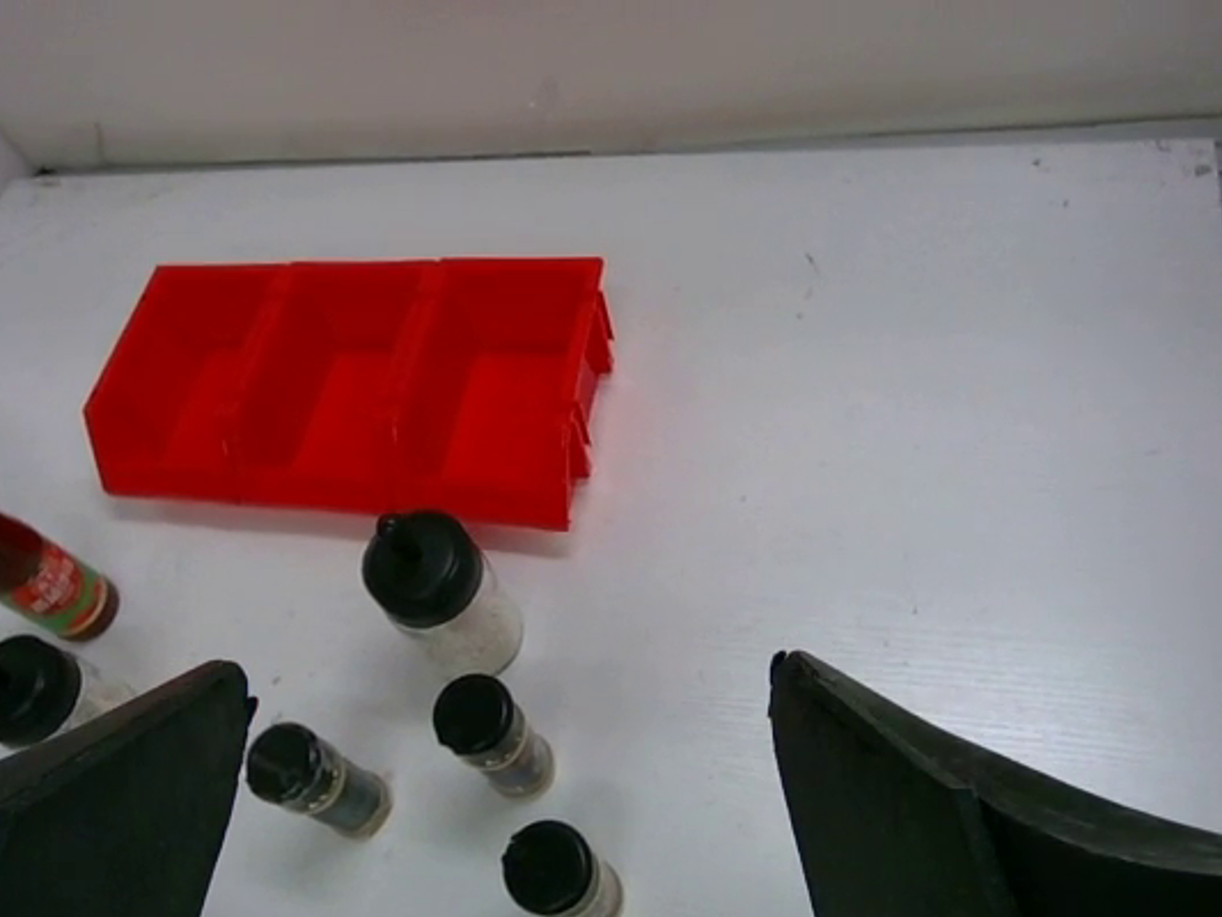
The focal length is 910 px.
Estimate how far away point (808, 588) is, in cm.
53.9
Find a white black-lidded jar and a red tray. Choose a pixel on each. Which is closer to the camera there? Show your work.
White black-lidded jar: pixel (425, 567), depth ≈ 47.3 cm
Red tray: pixel (400, 383), depth ≈ 57.9 cm
Compare the depths: 47.3 < 57.9
Closer: white black-lidded jar
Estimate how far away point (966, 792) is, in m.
0.09
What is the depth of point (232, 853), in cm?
54.2
